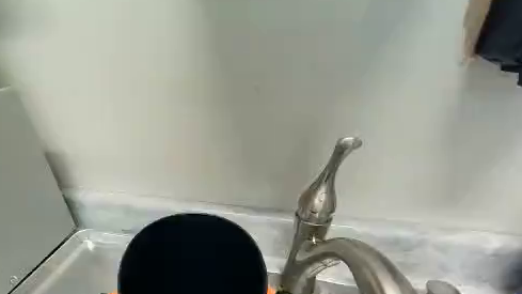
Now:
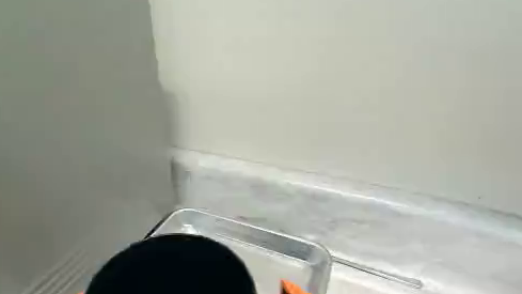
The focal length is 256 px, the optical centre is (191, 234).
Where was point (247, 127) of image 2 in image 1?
[111, 172]
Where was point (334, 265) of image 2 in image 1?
hidden
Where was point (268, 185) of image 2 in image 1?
[131, 206]
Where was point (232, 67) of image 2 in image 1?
[91, 140]
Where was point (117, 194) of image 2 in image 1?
[22, 225]
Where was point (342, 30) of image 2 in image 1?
[138, 121]
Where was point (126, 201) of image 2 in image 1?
[30, 229]
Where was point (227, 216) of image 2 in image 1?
[115, 230]
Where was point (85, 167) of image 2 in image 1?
out of view
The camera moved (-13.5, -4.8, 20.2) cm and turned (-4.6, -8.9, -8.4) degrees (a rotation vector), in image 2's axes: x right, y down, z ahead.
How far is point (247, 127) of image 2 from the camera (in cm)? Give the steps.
Same point in image 1: (111, 172)
Lens distortion: small
Corrected for the turn = (111, 172) rotated by (4.6, 8.9, 8.4) degrees = (163, 144)
Parallax in x = 163 - 247 = -84 px
Pixels from centre = 163 - 191 = -28 px
Depth = (focal length * move right - pixels from centre * move ahead) / parallax = (256 * (-13.5) - (-28) * 20.2) / (-84) = (-3456 - (-565.6)) / (-84) = -2890.4 / (-84) = 34.4 cm
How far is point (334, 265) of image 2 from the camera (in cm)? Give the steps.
Same point in image 1: hidden, so can't triangulate
Depth by eye ~ 33.9 cm
